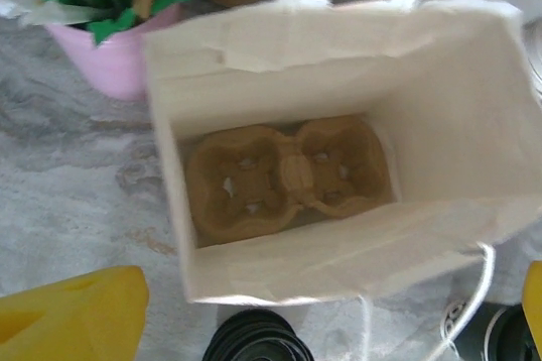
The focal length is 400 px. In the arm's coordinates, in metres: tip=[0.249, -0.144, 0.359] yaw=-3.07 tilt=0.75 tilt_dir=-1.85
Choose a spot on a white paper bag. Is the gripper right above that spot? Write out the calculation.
White paper bag: at (430, 71)
Spot straight below the gripper: (241, 252)
Offset right in the image ≈ 0.124 m
Offset up in the image ≈ 0.130 m
Image right, in the arm's axes = (cos(yaw), sin(yaw)) = (cos(-3.07), sin(-3.07)) = (-0.997, -0.072)
Image up, in the arm's axes = (-sin(yaw), cos(yaw)) = (0.072, -0.997)
Move = offset right × image right + offset up × image up = 0.124 × (-0.997, -0.072) + 0.130 × (0.072, -0.997) = (-0.114, -0.139) m
Goal = tip + move = (0.249, -0.144) + (-0.114, -0.139) = (0.135, -0.283) m
Length of the move = √((-0.114)² + (-0.139)²) = 0.180 m
Lined up (within 0.02 m)? 0.180 ≥ 0.02, so no
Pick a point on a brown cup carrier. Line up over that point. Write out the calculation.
Brown cup carrier: at (252, 175)
Spot straight below the gripper: (241, 252)
Offset right in the image ≈ 0.016 m
Offset up in the image ≈ 0.075 m
Image right, in the arm's axes = (cos(yaw), sin(yaw)) = (cos(-3.07), sin(-3.07)) = (-0.997, -0.072)
Image up, in the arm's axes = (-sin(yaw), cos(yaw)) = (0.072, -0.997)
Move = offset right × image right + offset up × image up = 0.016 × (-0.997, -0.072) + 0.075 × (0.072, -0.997) = (-0.011, -0.076) m
Goal = tip + move = (0.249, -0.144) + (-0.011, -0.076) = (0.238, -0.220) m
Length of the move = √((-0.011)² + (-0.076)²) = 0.077 m
Lined up to begin with (within 0.02 m)? 0.077 ≥ 0.02, so no
